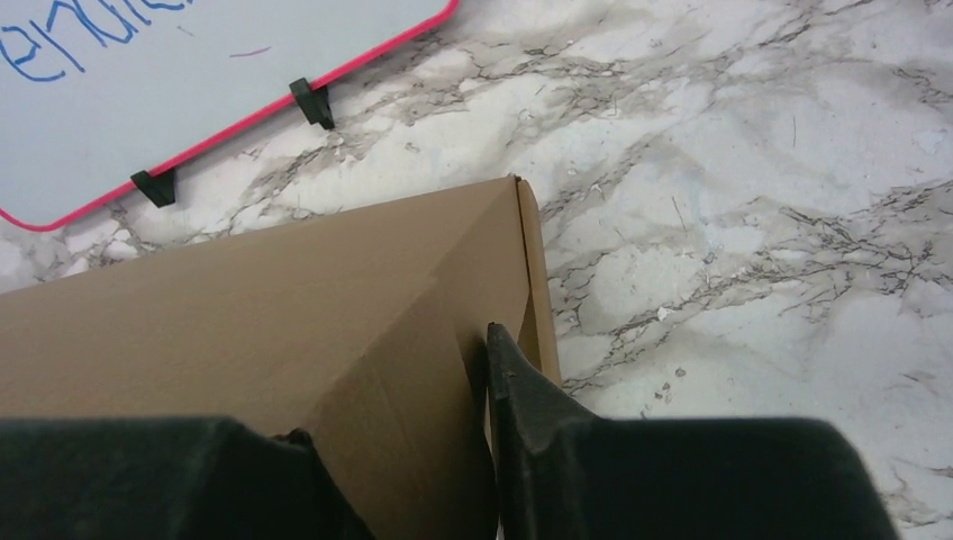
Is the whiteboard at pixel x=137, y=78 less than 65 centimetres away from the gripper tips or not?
Yes

